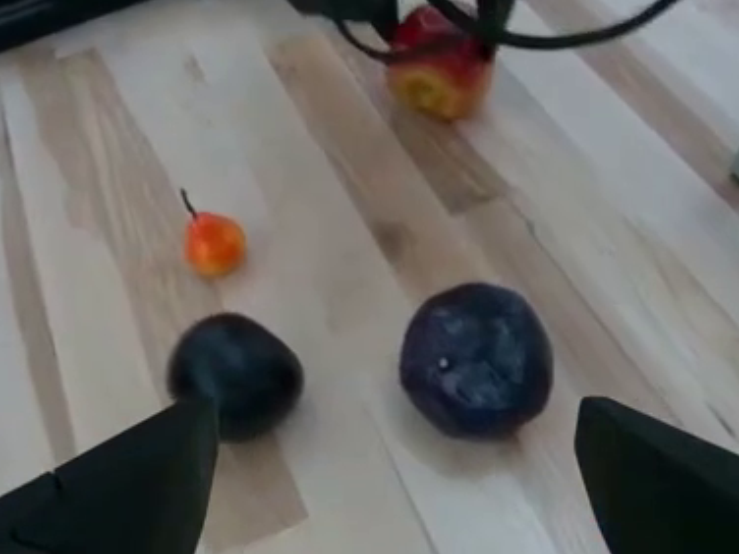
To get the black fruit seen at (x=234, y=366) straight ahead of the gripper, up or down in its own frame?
down
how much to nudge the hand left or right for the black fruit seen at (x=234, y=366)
0.054 m to the left
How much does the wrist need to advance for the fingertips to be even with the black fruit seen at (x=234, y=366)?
0.140 m
